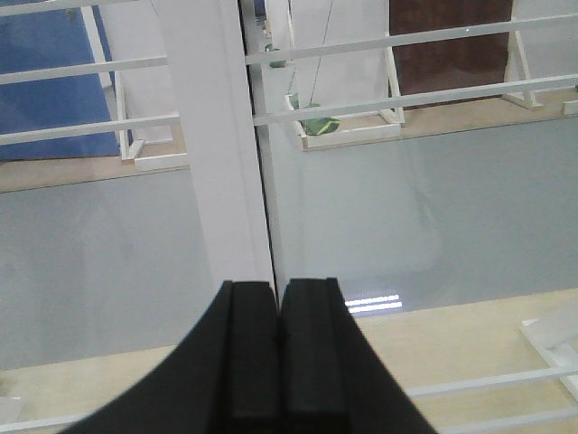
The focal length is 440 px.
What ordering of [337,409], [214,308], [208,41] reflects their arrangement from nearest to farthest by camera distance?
[337,409], [214,308], [208,41]

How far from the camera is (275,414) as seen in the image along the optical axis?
73 mm

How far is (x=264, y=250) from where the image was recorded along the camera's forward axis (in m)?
0.569

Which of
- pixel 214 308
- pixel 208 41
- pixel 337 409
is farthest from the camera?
pixel 208 41

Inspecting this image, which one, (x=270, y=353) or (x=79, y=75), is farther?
(x=79, y=75)

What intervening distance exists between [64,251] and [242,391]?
0.639 metres

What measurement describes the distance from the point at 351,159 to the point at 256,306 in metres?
0.446

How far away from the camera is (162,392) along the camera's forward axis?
72 mm

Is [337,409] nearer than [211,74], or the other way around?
[337,409]

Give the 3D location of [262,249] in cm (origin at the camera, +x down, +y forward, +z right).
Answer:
(6.4, 56.8, -2.6)

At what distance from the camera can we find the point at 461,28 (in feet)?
1.561

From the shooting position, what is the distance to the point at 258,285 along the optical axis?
0.373 feet

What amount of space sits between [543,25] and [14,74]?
0.587 metres

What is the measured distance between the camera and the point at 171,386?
2.90 inches

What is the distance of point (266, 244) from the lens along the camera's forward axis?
563 mm

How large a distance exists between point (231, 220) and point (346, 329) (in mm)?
460

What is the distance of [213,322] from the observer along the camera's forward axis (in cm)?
9.4

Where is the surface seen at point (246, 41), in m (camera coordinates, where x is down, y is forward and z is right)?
(-0.167, 0.471, -0.039)

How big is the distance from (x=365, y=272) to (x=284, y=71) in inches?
11.76

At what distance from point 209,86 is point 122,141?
0.393 feet

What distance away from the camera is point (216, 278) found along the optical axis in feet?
1.898

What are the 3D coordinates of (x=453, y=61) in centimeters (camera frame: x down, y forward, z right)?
(-15.1, 49.2, 18.7)

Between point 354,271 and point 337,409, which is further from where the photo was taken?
point 354,271
